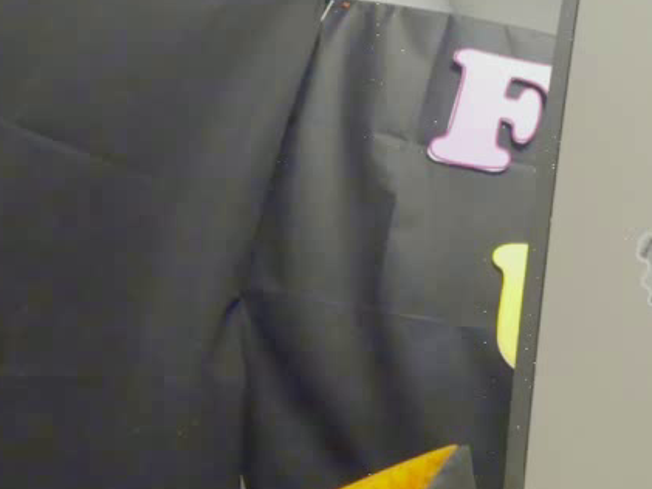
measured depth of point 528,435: 38 centimetres
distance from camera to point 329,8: 123 centimetres
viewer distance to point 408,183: 104 centimetres
